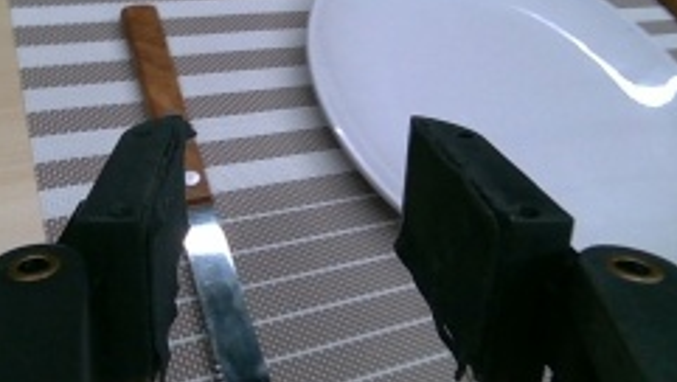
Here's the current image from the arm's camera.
At which pixel can you see a plate, and how far away, in inches? (Use 'can't see it' if it's out of view.)

521,96, 11.8 inches

At what distance from the camera does the spot at pixel 341,321 appear, in inches?

8.5 inches.

Estimate how far from the lens the knife is. (in inches)
(Use 'can't see it' if it's out of view.)

9.0 inches.

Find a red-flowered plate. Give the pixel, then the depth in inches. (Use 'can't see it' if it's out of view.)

can't see it

